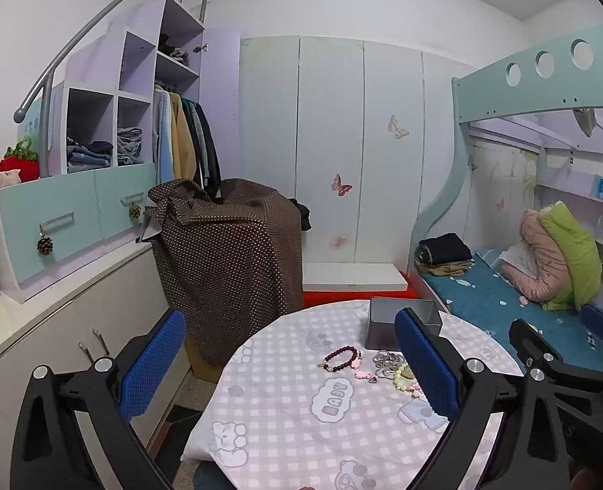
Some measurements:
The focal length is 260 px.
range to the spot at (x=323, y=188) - 1.53 m.
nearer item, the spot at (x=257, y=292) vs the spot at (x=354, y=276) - The spot at (x=257, y=292).
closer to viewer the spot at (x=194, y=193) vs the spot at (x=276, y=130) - The spot at (x=194, y=193).
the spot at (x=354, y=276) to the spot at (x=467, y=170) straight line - 1.04 m.
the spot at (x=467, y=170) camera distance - 1.42 m.
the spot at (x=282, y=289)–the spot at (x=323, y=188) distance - 0.84 m.
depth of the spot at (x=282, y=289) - 0.88 m.
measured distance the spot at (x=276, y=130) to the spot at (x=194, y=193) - 0.64 m.
